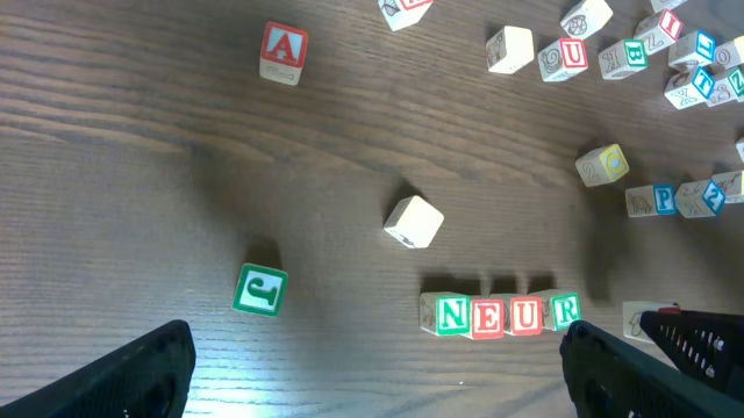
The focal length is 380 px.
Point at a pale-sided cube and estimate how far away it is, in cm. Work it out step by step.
Location: (509, 48)
Endpoints: (486, 49), (534, 49)
Apparent size = 534 - 486 = 48 px
Real size ≈ 4.2 cm
Depth = focal length · real size / apparent size = 380 · 4.2 / 48 = 33.2 cm
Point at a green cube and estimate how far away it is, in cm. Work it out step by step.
Location: (262, 283)
Endpoints: (255, 313), (266, 267)
Apparent size = √((266 - 255)² + (313 - 267)²) = 47 px
Real size ≈ 3.1 cm
Depth = focal length · real size / apparent size = 380 · 3.1 / 47 = 25.1 cm
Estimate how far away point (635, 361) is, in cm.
7.1
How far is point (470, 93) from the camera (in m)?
0.352
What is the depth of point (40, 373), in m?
0.231
